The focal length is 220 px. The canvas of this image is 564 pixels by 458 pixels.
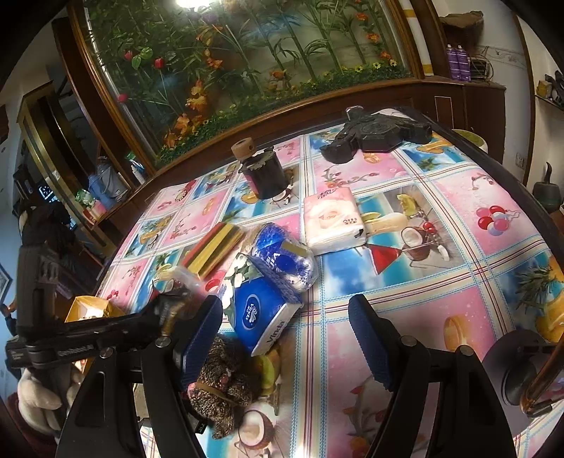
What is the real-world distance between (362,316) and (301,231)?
0.15m

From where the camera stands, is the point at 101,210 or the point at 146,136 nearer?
the point at 146,136

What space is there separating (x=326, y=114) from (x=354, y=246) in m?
1.05

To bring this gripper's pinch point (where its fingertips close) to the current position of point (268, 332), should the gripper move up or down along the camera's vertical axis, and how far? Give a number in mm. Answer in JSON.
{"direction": "down", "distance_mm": 25}

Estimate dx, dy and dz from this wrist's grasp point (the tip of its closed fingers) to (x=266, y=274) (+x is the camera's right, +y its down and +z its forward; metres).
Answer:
(-0.015, -0.012, 0.032)

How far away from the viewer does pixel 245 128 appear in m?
1.05

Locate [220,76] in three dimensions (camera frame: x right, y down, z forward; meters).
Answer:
(-0.356, -0.904, 0.892)

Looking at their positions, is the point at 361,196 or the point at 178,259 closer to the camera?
the point at 361,196

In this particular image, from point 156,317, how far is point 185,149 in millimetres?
1296

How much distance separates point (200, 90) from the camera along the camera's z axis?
92.2cm

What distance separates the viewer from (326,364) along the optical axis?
132 millimetres

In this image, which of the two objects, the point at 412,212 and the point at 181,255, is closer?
the point at 412,212

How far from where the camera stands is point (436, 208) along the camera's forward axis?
7.18 inches

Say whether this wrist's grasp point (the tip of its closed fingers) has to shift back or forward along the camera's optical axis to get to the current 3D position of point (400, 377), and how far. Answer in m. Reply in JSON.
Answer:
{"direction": "back", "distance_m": 0.074}

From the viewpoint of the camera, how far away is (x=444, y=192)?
0.624ft

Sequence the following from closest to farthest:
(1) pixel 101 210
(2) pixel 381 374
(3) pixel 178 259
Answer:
(2) pixel 381 374 → (3) pixel 178 259 → (1) pixel 101 210

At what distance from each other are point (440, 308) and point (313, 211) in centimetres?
14.7

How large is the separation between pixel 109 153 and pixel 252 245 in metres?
1.67

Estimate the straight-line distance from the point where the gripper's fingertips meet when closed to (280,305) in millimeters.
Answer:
12

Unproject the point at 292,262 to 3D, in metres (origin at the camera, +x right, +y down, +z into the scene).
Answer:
(0.005, 0.017, 0.172)

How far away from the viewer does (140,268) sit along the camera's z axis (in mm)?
339

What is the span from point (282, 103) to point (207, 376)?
3.992ft

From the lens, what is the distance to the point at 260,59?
2.787 ft

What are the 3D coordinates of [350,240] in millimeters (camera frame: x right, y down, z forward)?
(57, -1, 185)

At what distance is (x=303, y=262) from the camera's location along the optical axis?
169 millimetres

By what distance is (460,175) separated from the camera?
194 millimetres

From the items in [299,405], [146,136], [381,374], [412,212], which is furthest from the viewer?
[146,136]
